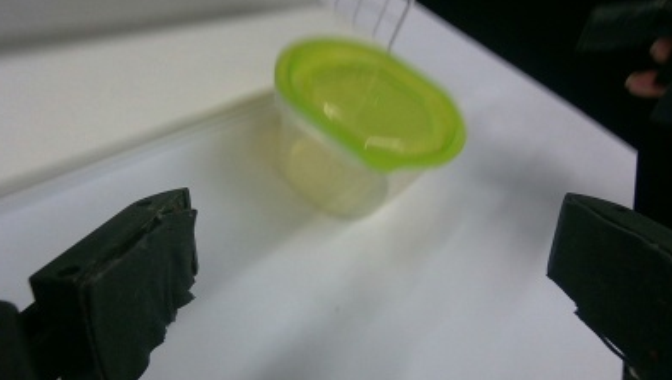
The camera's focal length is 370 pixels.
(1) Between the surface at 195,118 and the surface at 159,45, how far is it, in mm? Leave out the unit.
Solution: 68
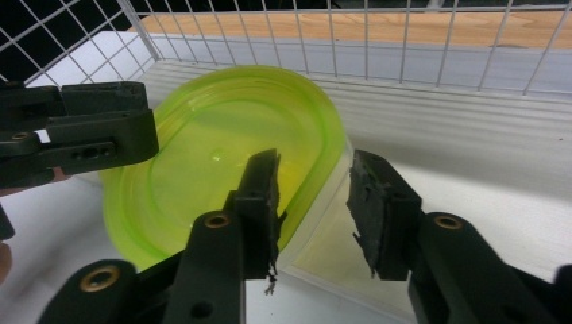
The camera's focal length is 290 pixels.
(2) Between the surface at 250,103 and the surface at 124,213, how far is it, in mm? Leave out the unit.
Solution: 83
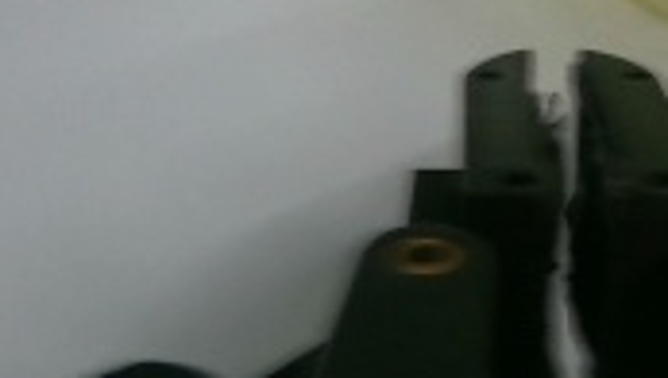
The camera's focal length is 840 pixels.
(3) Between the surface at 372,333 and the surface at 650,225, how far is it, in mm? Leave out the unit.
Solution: 28
